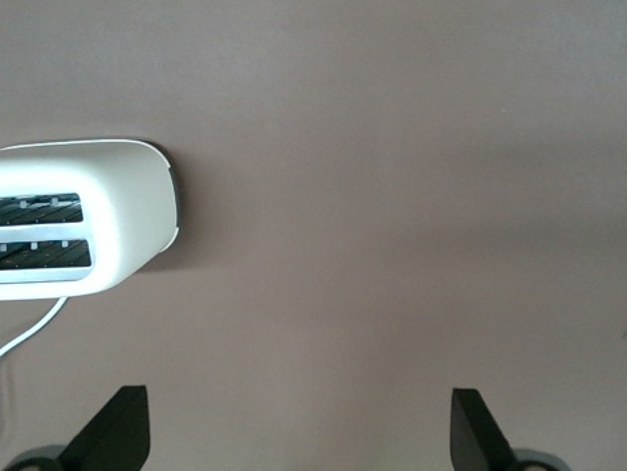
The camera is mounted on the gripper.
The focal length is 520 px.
Point x=259, y=158 has a depth from the camera of 58.9 centimetres.
The distance from point x=611, y=309 to point x=253, y=419 is 47.1 centimetres.
Point x=44, y=400 lies at roughly 69.5 centimetres from the camera.
Point x=253, y=419 and point x=476, y=157 differ in depth, and the closer of them is point x=476, y=157.
